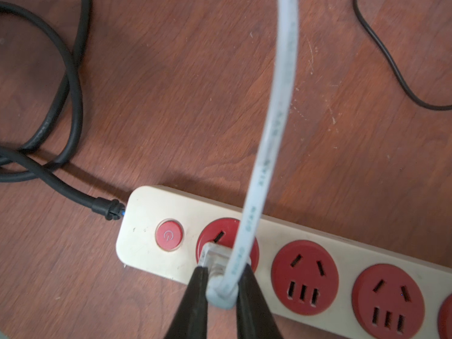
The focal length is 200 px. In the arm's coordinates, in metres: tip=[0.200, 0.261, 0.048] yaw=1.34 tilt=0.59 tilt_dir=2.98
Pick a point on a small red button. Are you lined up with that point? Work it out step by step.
Small red button: at (169, 235)
Spot straight below the gripper: (228, 250)
Error right in the picture ≈ -0.033 m
Error up in the picture ≈ 0.014 m
Picture right, in the arm's axes = (cos(yaw), sin(yaw)) = (cos(1.34), sin(1.34)) = (0.229, 0.973)
Picture up, in the arm's axes = (-sin(yaw), cos(yaw)) = (-0.973, 0.229)
Move = error right · picture right + error up · picture up = -0.033 · (0.229, 0.973) + 0.014 · (-0.973, 0.229) = (-0.021, -0.029) m
New position = tip + move = (0.200, 0.261) + (-0.021, -0.029) = (0.179, 0.232) m
Distance to move = √((-0.021)² + (-0.029)²) = 0.036 m
Lined up (within 0.02 m)? 0.036 ≥ 0.02, so no
